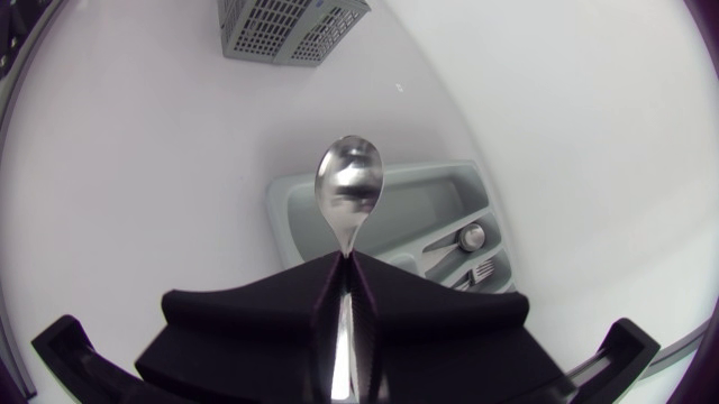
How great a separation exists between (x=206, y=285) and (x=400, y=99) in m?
0.427

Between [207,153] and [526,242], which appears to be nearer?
[207,153]

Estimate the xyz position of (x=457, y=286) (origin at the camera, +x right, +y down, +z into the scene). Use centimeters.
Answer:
(15.4, 13.9, 32.2)

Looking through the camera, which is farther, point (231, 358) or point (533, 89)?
point (533, 89)

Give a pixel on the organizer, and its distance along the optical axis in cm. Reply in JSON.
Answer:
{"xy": [388, 219], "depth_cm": 30.1}

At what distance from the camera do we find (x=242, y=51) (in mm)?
246

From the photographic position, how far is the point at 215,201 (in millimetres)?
190

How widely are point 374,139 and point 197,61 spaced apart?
25.2cm

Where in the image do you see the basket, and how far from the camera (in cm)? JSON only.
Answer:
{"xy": [287, 26], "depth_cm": 23.5}

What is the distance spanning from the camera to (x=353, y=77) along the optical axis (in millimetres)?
383

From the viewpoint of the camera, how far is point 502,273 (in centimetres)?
35.8

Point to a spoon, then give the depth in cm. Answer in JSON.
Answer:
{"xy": [349, 191], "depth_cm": 9.8}

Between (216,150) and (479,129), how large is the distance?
64.8 cm

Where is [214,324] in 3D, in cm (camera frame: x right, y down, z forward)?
(-2.6, 2.6, 3.9)

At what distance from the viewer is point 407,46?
2.059 feet

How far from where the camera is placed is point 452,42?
62.0cm

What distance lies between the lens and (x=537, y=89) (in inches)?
18.91

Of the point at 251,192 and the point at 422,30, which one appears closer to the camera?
the point at 251,192

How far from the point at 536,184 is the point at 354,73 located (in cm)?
52.2

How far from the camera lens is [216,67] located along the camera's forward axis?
0.235 metres
